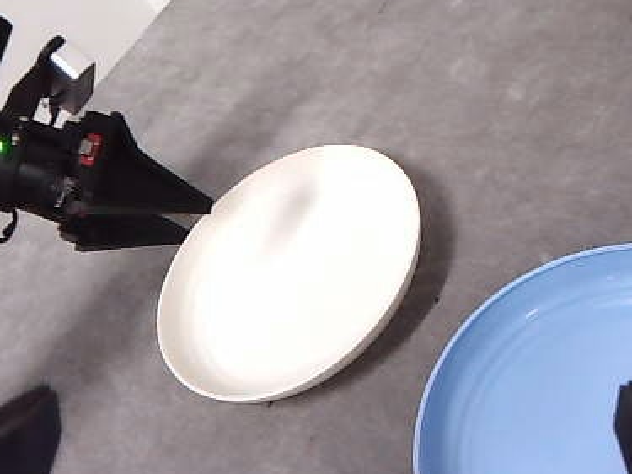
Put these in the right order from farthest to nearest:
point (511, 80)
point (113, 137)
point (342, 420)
point (511, 80)
point (113, 137)
point (342, 420)

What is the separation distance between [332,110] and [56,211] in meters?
0.244

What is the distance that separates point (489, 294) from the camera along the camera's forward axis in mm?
434

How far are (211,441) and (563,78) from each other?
0.331m

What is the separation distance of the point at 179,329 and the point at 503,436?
235 mm

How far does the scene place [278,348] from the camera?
0.480 meters

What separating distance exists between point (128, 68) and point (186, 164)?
0.228 metres

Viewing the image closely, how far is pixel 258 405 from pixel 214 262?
120 millimetres

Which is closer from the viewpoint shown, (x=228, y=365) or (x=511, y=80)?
(x=228, y=365)

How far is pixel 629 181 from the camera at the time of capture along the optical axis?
0.433m

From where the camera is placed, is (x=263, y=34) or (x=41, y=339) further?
(x=263, y=34)

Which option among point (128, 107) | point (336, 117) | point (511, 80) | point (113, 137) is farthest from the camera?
point (128, 107)

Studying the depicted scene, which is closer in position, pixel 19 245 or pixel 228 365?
pixel 228 365

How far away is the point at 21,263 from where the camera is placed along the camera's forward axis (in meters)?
0.715

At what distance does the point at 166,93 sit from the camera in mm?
773

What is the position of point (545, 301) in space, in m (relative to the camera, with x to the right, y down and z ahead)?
(0.120, 0.033, 0.394)

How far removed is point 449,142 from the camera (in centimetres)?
52.6

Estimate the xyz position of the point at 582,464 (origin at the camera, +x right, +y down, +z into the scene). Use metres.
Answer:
(0.123, 0.105, 0.352)

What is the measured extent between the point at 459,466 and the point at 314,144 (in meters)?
0.304

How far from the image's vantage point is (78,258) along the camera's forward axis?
0.672 metres

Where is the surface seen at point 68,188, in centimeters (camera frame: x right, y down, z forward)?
(-14.8, -2.9, 46.0)

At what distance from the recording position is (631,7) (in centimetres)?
51.5

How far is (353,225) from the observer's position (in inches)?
20.08
